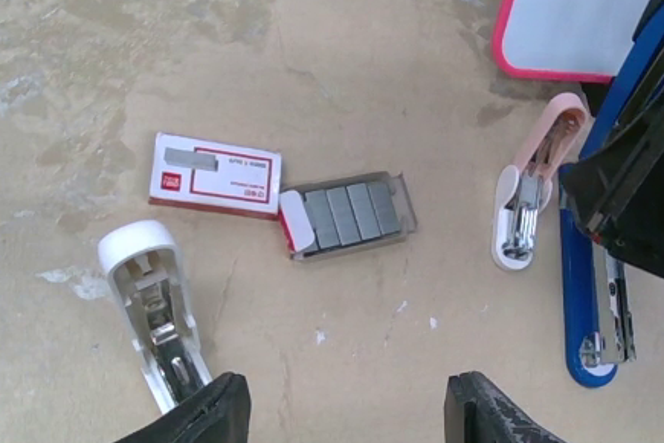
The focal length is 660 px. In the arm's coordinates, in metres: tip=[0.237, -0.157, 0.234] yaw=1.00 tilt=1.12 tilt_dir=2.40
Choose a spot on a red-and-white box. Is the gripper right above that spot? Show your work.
Red-and-white box: pixel (215, 177)
Going straight down, the gripper lands at: (234, 425)
Gap right in the image ~ -0.021 m
Gap up in the image ~ 0.129 m
Image right, in the arm's axes = (cos(yaw), sin(yaw)) = (cos(1.00), sin(1.00)) = (0.540, 0.841)
Image up, in the arm's axes = (-sin(yaw), cos(yaw)) = (-0.841, 0.540)
Move = gap right * image right + gap up * image up = -0.021 * (0.540, 0.841) + 0.129 * (-0.841, 0.540) = (-0.120, 0.052) m
Goal = tip + move = (0.237, -0.157) + (-0.120, 0.052) = (0.117, -0.105) m
Distance to move = sqrt((-0.120)**2 + 0.052**2) = 0.131 m
Lined up (within 0.02 m)? 0.131 >= 0.02, so no
